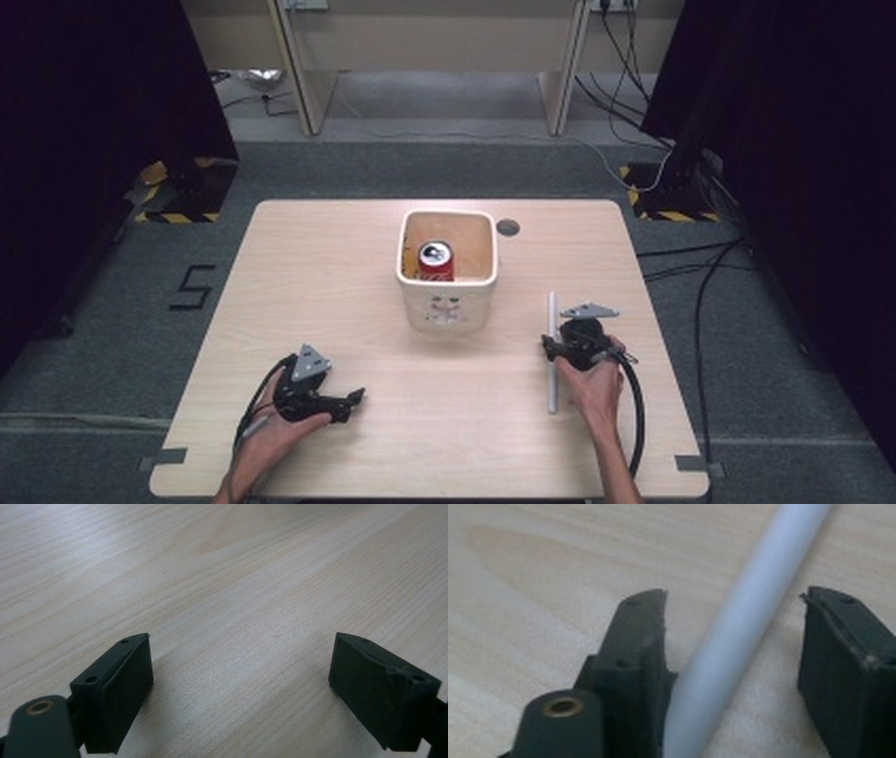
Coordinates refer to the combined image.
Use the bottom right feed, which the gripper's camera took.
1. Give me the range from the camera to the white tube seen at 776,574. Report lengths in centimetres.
Approx. 11.6 centimetres
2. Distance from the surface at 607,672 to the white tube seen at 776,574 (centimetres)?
Approx. 6.1 centimetres
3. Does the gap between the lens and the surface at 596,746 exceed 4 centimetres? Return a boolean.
True
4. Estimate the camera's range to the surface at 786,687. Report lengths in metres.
Approx. 0.112 metres
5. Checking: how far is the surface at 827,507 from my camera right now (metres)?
Approx. 0.126 metres
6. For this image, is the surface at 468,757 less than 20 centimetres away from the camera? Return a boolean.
True
